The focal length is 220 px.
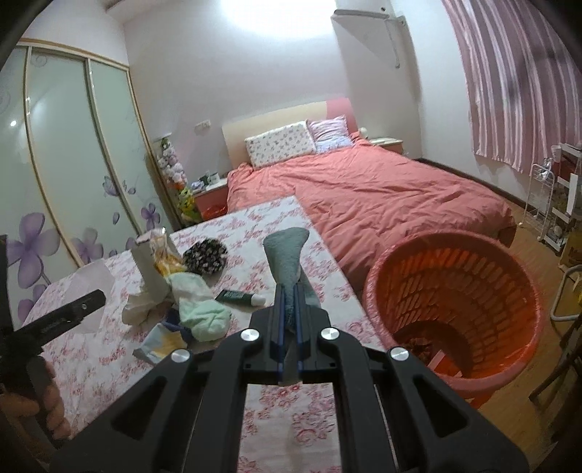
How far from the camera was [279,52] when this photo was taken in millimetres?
1863

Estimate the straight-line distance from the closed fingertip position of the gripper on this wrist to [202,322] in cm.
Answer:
16.8

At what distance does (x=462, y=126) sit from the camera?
1.780m

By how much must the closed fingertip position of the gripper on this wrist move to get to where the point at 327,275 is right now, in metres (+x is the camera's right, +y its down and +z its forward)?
(0.050, 0.015, 0.172)

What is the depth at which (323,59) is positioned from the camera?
6.446 ft

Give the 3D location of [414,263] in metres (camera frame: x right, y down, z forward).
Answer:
(0.217, 0.046, 0.346)

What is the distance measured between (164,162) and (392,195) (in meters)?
2.207

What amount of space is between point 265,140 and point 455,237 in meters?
2.141

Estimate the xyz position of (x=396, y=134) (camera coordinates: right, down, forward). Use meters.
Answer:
(1.425, -1.375, 2.518)

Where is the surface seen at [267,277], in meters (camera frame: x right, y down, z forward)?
(-0.034, 0.059, 0.328)

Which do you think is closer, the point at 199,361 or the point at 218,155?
the point at 199,361

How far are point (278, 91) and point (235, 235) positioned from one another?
7.507 feet

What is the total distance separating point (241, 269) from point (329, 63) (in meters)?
2.703

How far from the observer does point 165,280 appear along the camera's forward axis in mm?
269

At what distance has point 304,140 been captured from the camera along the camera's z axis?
7.063 feet

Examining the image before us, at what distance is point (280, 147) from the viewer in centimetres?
213.2

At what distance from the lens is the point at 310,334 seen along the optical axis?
84 mm

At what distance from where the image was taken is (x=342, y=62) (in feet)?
6.581

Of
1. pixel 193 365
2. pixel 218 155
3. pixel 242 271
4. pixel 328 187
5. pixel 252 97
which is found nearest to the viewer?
pixel 193 365

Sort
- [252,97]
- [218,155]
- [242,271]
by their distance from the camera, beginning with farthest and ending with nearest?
[218,155] > [252,97] > [242,271]

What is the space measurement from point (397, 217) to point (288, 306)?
852 millimetres

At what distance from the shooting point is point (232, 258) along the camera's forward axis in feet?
1.304

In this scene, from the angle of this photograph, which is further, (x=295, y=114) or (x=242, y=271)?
(x=295, y=114)

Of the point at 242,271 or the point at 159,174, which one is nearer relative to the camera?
the point at 242,271

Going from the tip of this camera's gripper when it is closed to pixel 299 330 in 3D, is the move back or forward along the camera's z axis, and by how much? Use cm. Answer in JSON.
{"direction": "back", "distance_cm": 4.3}

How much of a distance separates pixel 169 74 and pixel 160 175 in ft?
3.985

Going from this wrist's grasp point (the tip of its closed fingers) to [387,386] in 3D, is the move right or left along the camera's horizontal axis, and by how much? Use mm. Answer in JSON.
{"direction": "right", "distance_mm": 33}
